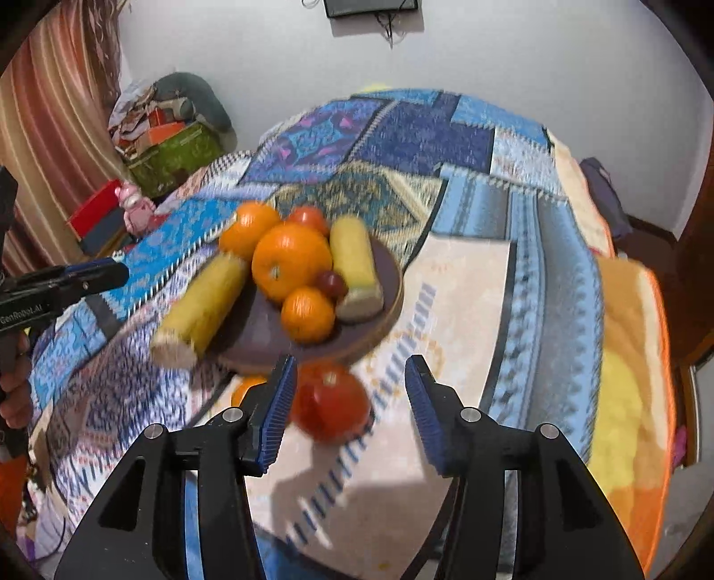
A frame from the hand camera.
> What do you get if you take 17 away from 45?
28
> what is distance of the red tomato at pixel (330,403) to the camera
The distance between the camera and the red tomato at pixel (330,403) comes out to 13.5 cm.
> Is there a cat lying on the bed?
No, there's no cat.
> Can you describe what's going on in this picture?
A two-fingered black gripper reaches over a bed with a patchwork cover, where a round plate of fruit-like items sits with a red one beside it, while another gripper tool is held by a hand at the left.
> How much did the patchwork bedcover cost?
I can't tell its price from a photo.
